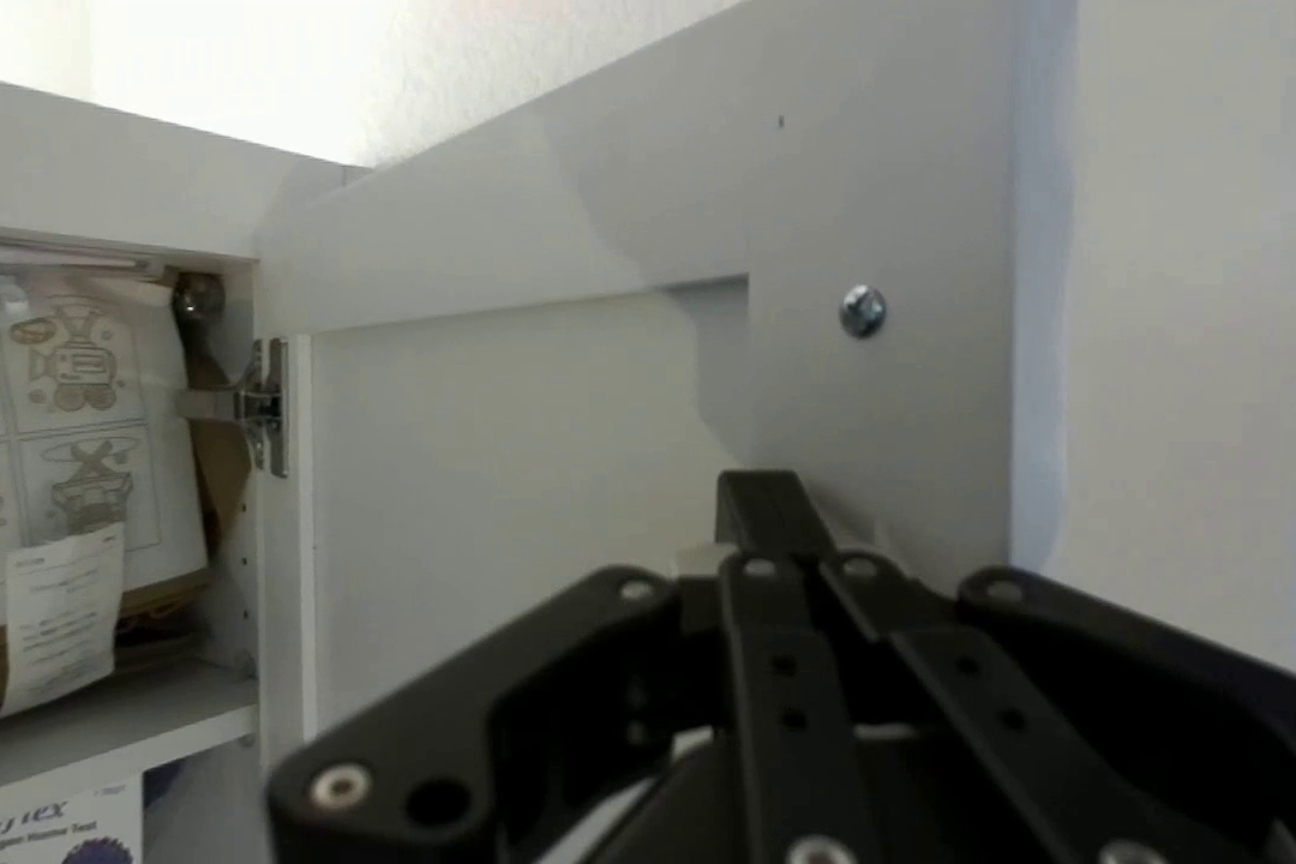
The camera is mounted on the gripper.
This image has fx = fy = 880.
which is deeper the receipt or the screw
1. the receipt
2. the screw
1
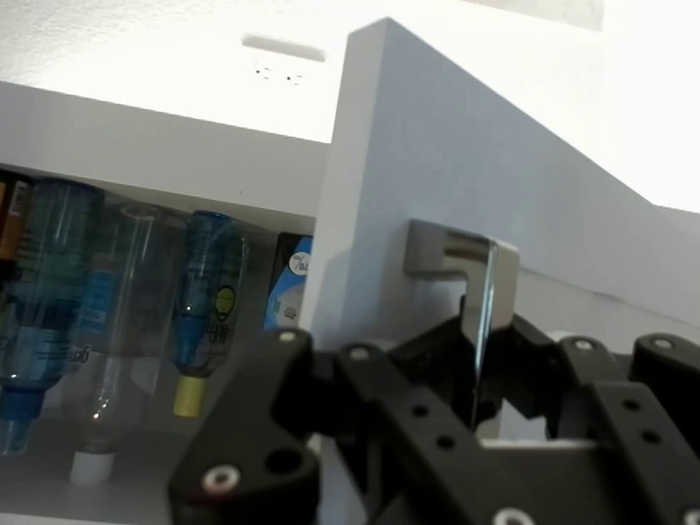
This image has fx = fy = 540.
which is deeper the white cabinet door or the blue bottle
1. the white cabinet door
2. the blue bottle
2
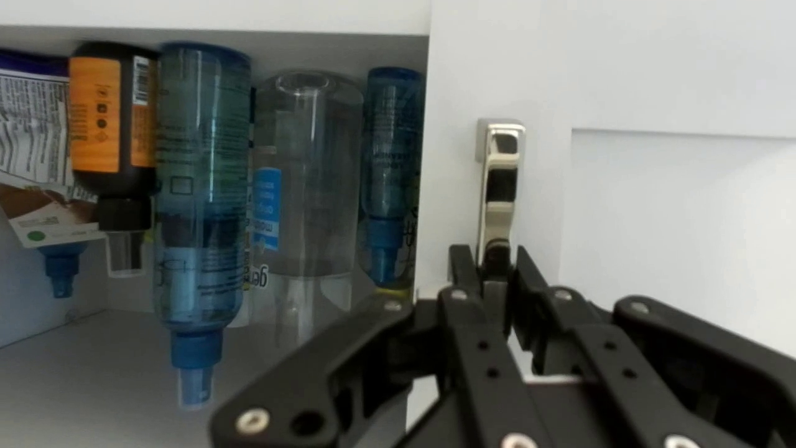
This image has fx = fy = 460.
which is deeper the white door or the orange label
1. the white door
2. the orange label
2
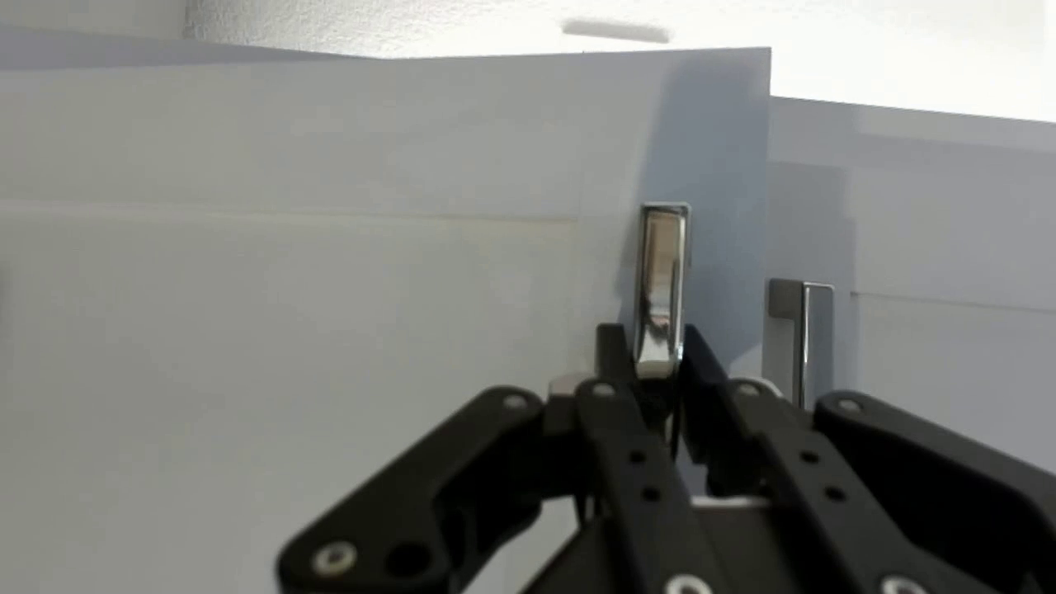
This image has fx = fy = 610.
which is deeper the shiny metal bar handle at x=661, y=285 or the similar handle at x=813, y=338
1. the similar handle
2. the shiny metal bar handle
1
